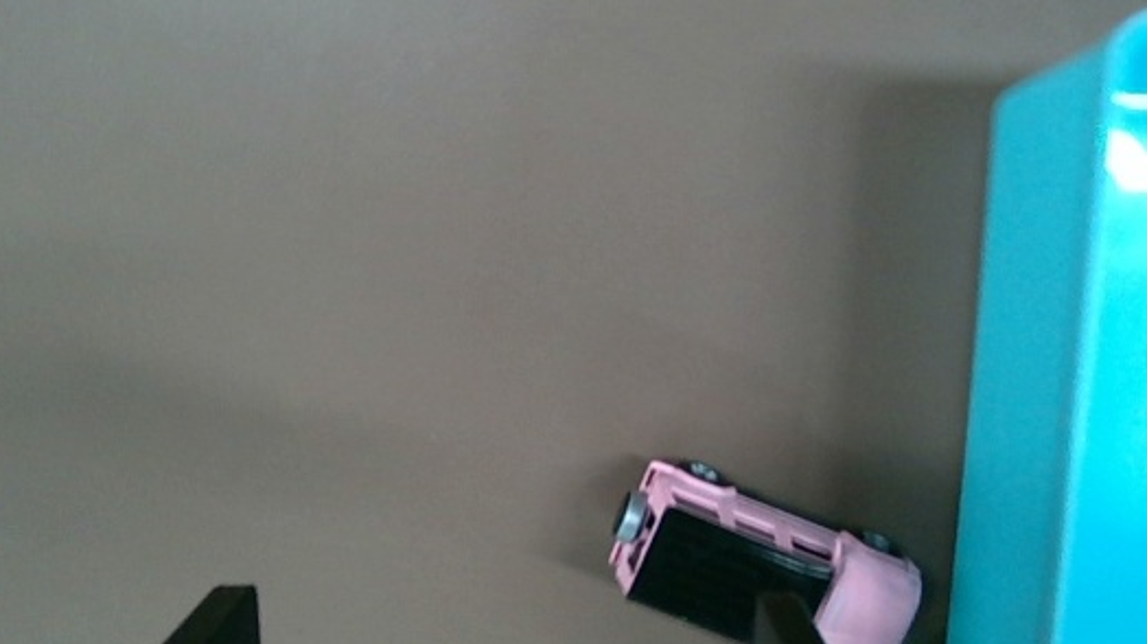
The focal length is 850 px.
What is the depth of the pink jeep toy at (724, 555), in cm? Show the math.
Real span: about 11.4 cm
Edges: (621, 514), (909, 629)
Span in pixels = sqrt((909 - 621)^2 + (629 - 514)^2) = 310 px
Depth = focal length * real span / span in pixels = 850 * 11.4 / 310 = 31.3 cm
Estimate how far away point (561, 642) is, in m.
0.378
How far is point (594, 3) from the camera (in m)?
0.347
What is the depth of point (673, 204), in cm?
35.4
